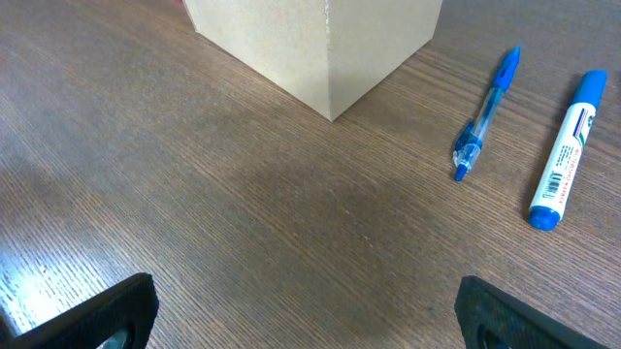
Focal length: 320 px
Not the pixel distance, the real one: how far is the surface at (x=485, y=79) from the surface at (x=521, y=77)?

28 millimetres.

What's the z-distance of the surface at (x=521, y=77) from the camera?

251 millimetres.

The surface at (x=527, y=137) and the surface at (x=190, y=71): how much farther off is the second one?

76 millimetres.

camera to the surface at (x=508, y=160) distance pls

213 millimetres.

